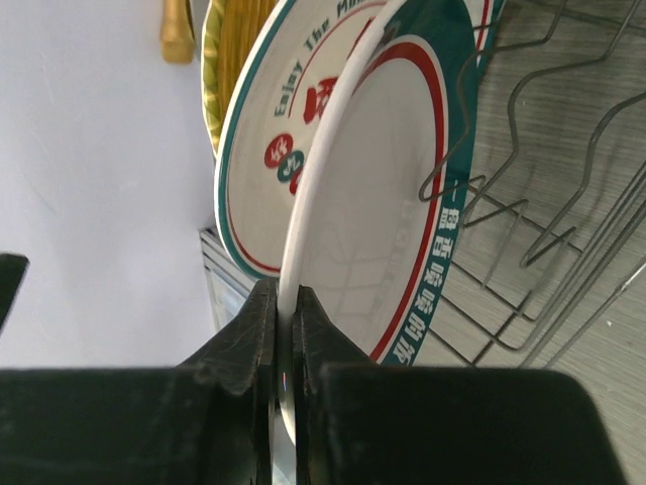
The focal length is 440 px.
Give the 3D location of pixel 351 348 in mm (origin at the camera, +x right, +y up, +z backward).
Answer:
(6, -21, -89)

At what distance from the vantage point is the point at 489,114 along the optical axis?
0.294m

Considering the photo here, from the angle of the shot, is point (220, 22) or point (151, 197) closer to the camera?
point (220, 22)

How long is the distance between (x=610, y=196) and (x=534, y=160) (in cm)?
4.7

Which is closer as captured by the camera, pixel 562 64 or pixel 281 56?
pixel 281 56

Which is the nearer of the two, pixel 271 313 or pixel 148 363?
pixel 271 313

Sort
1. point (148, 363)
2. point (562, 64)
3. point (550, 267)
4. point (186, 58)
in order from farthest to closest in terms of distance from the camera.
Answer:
point (148, 363) > point (186, 58) > point (550, 267) > point (562, 64)

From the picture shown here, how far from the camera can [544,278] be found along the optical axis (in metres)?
0.305

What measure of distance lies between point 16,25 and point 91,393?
0.607m

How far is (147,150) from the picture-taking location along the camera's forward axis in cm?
63.4

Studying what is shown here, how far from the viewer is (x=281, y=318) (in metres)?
0.111

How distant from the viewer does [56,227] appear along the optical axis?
0.585 metres

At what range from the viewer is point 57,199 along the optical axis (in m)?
0.571

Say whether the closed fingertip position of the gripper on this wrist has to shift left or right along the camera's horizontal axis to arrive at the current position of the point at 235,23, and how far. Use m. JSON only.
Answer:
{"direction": "left", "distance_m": 0.027}

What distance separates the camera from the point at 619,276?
0.269m

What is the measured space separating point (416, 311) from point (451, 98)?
0.113 m

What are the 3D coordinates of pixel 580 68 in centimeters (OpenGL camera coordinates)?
(14.0, 9.5, -24.6)

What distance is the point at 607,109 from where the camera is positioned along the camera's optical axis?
0.244 m

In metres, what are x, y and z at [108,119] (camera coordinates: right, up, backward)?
(-0.295, 0.168, -0.578)

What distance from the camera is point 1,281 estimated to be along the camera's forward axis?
0.212 metres

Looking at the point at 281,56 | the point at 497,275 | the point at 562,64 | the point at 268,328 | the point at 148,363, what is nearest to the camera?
the point at 268,328

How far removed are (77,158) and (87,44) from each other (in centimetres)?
14.6

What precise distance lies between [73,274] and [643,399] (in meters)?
0.671

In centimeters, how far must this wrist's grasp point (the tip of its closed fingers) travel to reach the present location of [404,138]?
9.2

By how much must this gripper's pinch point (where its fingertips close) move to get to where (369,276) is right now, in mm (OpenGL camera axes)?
(34, 2, -54)

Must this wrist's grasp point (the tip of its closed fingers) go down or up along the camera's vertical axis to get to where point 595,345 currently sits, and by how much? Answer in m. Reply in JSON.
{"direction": "down", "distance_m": 0.049}
